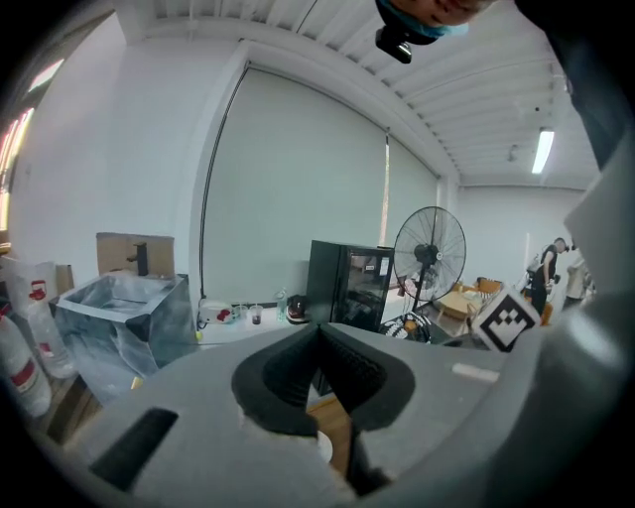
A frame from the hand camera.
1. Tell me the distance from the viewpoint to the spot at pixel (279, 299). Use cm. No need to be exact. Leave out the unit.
107
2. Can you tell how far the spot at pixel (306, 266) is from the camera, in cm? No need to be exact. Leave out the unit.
132
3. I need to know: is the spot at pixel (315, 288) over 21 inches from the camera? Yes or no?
yes
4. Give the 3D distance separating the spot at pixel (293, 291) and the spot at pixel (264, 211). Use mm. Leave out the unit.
718
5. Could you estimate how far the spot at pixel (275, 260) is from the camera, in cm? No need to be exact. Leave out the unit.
119
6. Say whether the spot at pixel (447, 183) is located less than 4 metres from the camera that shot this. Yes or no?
yes
